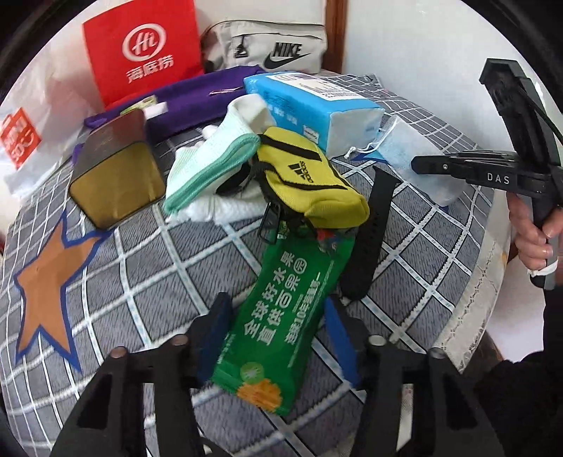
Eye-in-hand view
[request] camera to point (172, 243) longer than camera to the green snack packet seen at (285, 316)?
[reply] yes
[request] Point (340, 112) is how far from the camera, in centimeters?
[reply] around 16 centimeters
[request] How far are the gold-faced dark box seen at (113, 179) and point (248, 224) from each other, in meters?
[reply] around 0.12 meters
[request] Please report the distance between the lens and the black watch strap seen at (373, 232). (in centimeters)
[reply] around 15 centimeters
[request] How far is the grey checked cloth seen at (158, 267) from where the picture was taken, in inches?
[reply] around 5 inches
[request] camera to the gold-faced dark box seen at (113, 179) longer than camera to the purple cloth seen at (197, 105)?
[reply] no
